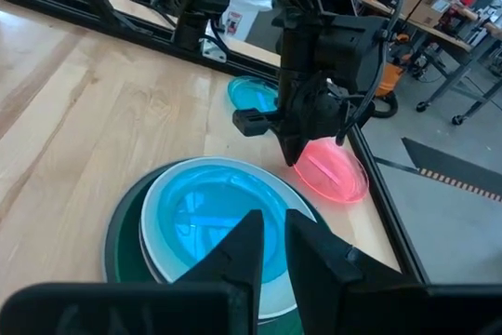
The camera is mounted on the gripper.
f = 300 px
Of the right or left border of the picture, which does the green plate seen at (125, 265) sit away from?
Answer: Right.
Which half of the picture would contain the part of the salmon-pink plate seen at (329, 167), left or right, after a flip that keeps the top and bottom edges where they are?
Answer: Left.
